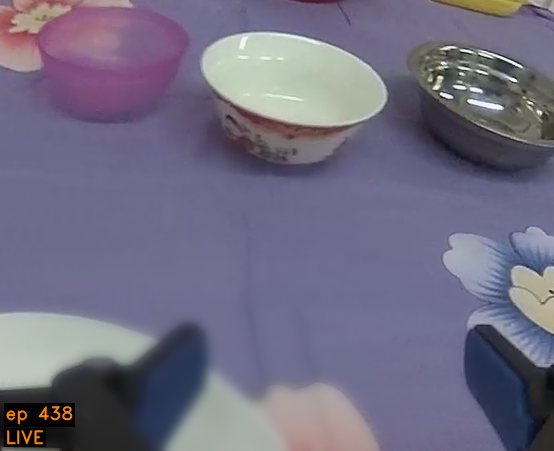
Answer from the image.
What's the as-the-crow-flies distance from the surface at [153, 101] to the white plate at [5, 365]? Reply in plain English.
224 millimeters
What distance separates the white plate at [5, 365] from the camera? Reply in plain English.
Estimated at 200 millimeters.
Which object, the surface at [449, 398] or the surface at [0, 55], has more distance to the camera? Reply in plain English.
The surface at [0, 55], I'd say.
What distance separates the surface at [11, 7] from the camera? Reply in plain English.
I'd estimate 480 millimeters.
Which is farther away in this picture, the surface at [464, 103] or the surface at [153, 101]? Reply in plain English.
the surface at [464, 103]
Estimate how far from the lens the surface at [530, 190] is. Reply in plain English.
405 millimeters from the camera.
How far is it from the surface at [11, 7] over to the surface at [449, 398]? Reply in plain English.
About 465 millimeters apart.
